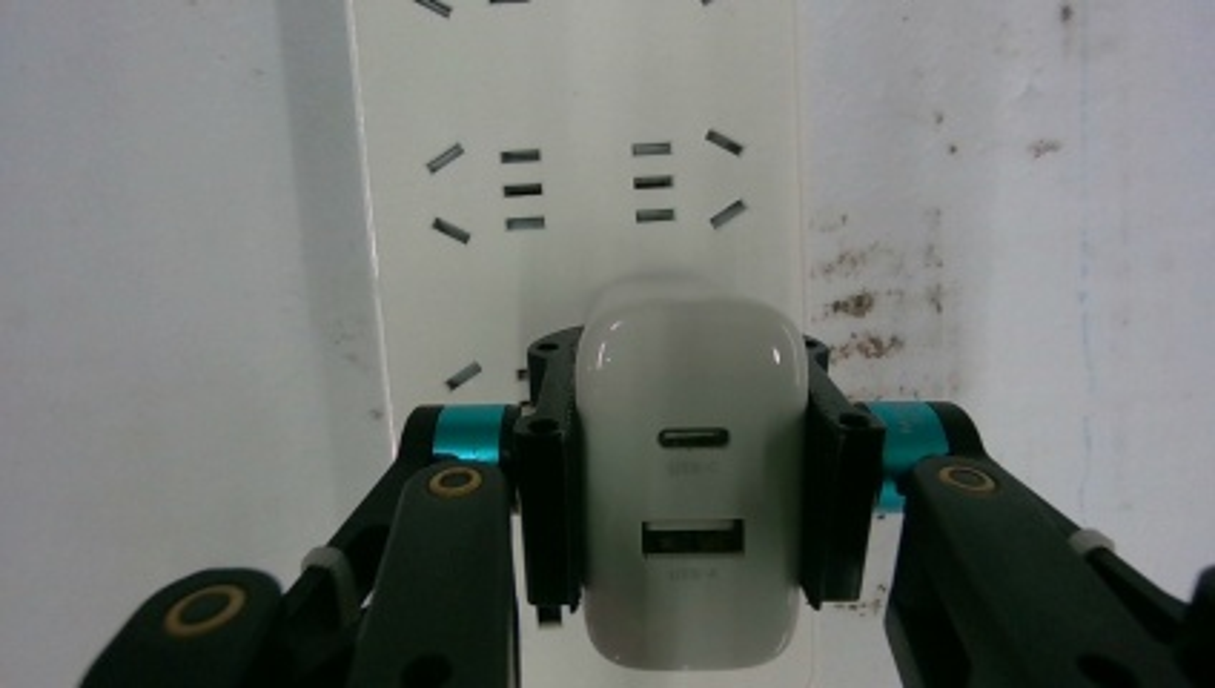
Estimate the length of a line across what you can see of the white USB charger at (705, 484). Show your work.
Real size ≈ 2.9 cm
Edge pixels: (586, 484), (798, 484)
Size in pixels = 798 − 586 = 212 px
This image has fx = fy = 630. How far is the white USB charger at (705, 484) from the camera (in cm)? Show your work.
Distance from the camera = focal length × real size ÷ size in pixels = 630 × 2.9 ÷ 212 = 8.6 cm
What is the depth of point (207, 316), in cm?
14.7
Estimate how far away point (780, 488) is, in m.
0.085
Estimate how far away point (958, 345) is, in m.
0.156
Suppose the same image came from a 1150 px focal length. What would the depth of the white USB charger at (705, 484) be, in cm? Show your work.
Distance from the camera = focal length × real size ÷ size in pixels = 1150 × 2.9 ÷ 212 = 15.7 cm
